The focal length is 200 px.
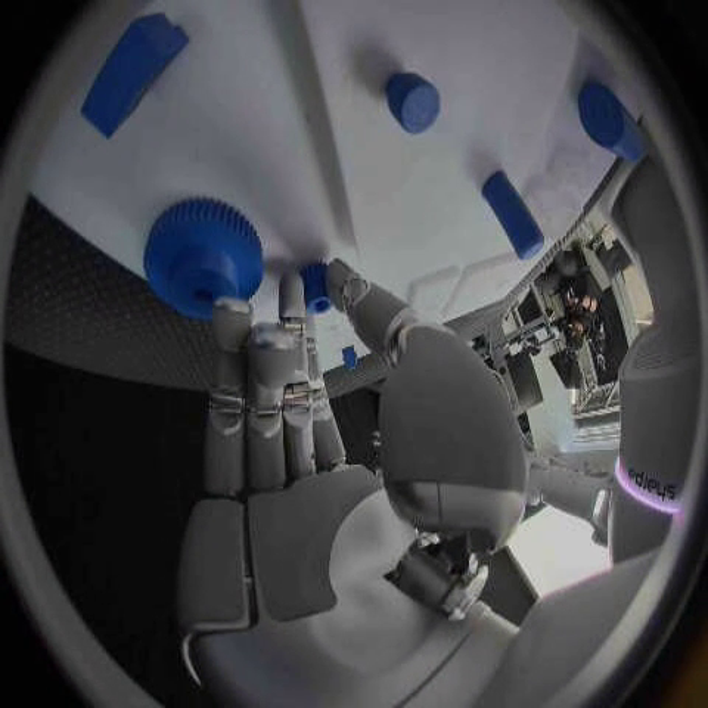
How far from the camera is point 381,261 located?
13.8 cm

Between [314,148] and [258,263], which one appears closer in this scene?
[314,148]

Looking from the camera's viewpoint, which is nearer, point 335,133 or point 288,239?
point 335,133

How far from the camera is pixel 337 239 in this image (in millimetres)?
110

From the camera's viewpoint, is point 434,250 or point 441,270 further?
point 441,270

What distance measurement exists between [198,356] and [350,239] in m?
0.18

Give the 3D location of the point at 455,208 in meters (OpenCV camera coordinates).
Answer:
(0.061, -0.066, 0.093)

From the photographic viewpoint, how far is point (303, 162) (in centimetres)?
6.5

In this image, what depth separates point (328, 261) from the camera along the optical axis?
12.4 cm

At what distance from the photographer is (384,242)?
105 mm

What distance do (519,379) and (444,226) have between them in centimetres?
140.9

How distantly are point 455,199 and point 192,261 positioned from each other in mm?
129

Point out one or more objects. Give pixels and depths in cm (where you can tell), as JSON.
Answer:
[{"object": "blue gear", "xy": [201, 255], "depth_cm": 6.6}, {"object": "blue bar", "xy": [133, 71]}]

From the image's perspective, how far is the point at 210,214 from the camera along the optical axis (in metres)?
0.06

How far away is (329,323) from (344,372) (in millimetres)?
254

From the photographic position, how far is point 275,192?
0.238ft

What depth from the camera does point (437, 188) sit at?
0.08m

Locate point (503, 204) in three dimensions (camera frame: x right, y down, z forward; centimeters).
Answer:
(7.7, -5.9, 7.0)
